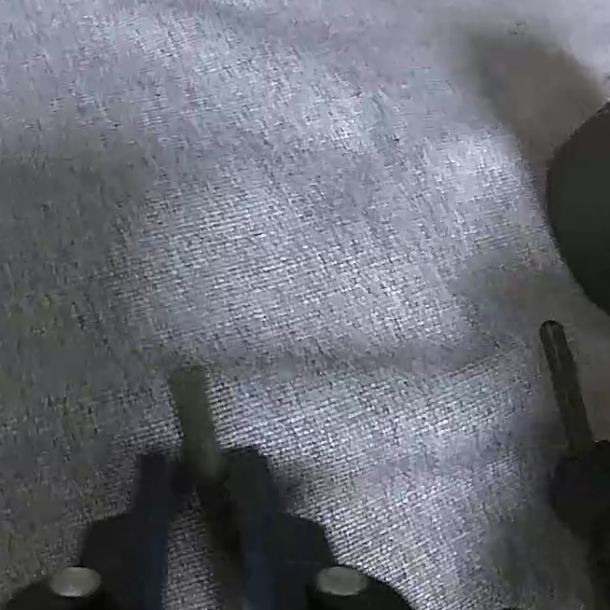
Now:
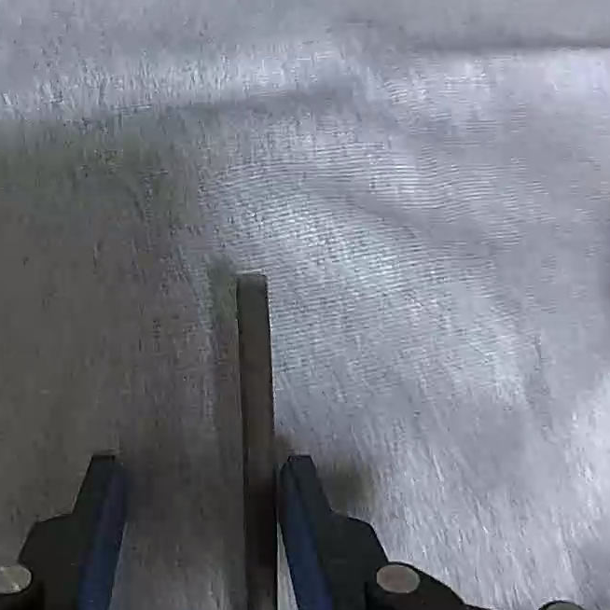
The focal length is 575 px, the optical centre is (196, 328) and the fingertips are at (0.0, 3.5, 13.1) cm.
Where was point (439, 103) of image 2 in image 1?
out of view
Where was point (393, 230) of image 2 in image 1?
[231, 24]
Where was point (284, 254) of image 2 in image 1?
[133, 47]
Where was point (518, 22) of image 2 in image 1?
out of view
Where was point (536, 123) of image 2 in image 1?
out of view
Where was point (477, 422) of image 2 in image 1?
[326, 164]
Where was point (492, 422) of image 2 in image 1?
[343, 166]
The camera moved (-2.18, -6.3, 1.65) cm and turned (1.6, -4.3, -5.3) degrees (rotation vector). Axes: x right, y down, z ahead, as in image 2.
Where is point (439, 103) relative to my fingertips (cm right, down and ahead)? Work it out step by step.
Same point in image 1: out of view, so can't triangulate
Depth by eye ≈ 16.3 cm
Right of the camera ≈ 7.8 cm
Down from the camera ≈ -7.3 cm
From the fingertips = (right, down, depth) − fingertips = (7.8, -7.3, 16.3) − (0.0, 3.5, 13.1) = (7.8, -10.8, 3.2) cm
If I closed now, would that point be between the fingertips? no
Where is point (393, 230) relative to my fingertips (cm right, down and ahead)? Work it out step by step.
Same point in image 1: (231, 24)
Lens distortion: too large to triangulate
Depth by eye ≈ 14.9 cm
Right of the camera ≈ 5.4 cm
Down from the camera ≈ -2.7 cm
From the fingertips = (right, down, depth) − fingertips = (5.4, -2.7, 14.9) − (0.0, 3.5, 13.1) = (5.4, -6.2, 1.8) cm
If I closed now, would that point be between the fingertips? no
